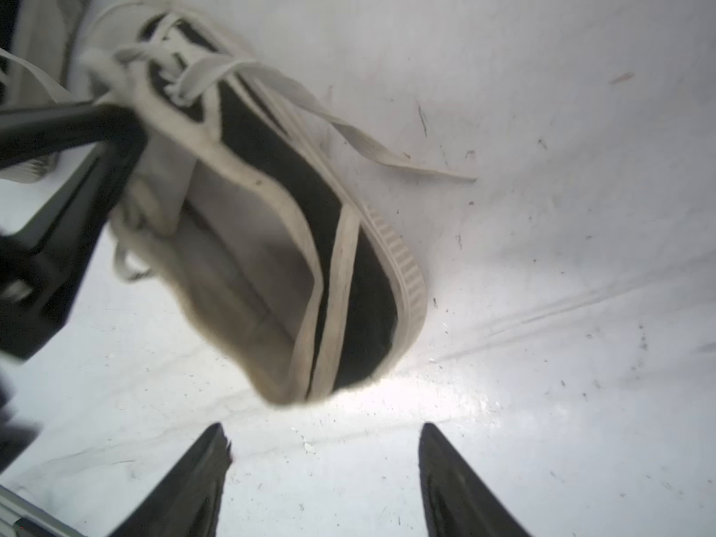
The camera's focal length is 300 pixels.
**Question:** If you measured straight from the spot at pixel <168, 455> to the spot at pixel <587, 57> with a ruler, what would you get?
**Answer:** about 36.1cm

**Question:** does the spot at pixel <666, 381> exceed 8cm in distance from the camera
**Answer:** yes

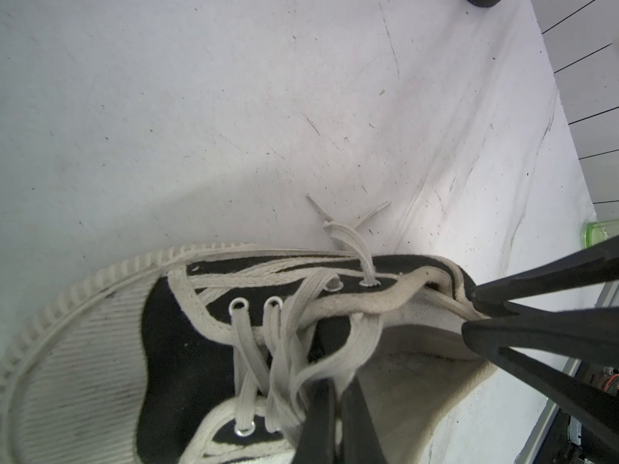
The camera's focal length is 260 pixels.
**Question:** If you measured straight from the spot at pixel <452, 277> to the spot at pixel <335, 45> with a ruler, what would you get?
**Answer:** about 17.6cm

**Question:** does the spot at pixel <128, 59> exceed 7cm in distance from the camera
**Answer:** yes

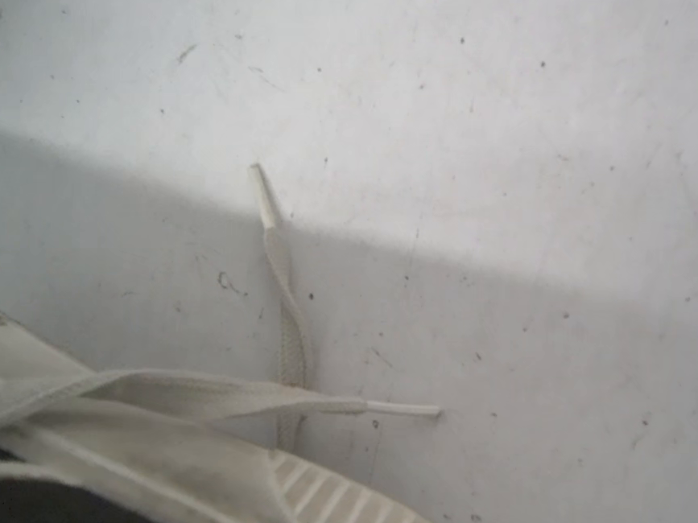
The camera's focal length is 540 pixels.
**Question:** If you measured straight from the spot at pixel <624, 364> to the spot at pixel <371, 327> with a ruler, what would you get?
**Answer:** about 6.0cm

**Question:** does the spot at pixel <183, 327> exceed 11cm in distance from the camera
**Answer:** yes

